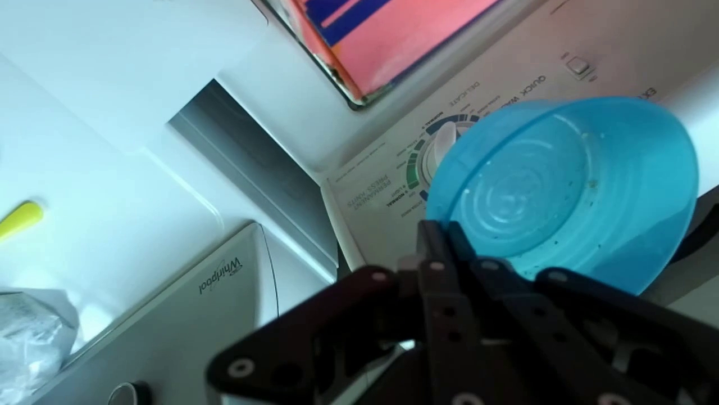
<question>The cup @ 522,192 closer than 11 cm to the lens?</question>
<answer>Nope</answer>
<question>Range to pixel 383,19, in centimeters?</question>
<answer>18.6 cm</answer>
<question>Find the depth of pixel 22,169. Answer in centimeters.</question>
<answer>42.7 cm</answer>
